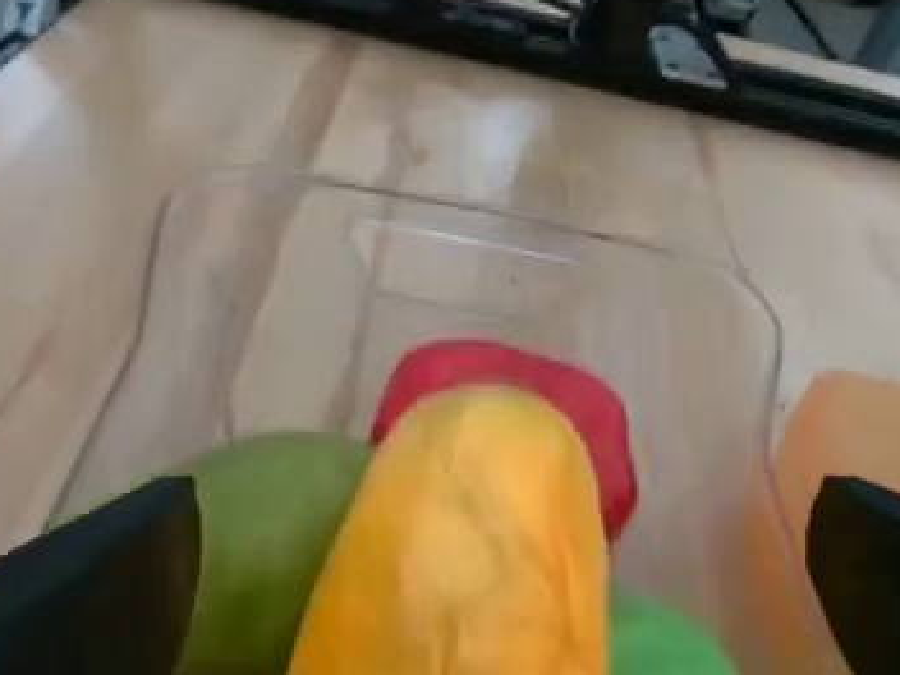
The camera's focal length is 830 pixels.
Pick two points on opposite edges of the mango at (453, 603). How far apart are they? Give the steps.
Physical span ≈ 4.7 cm
Edge pixels: (310, 603), (604, 603)
Apparent span = 604 - 310 = 294 px
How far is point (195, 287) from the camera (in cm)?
34.7
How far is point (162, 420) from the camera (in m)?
0.292
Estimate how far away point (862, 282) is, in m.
0.458
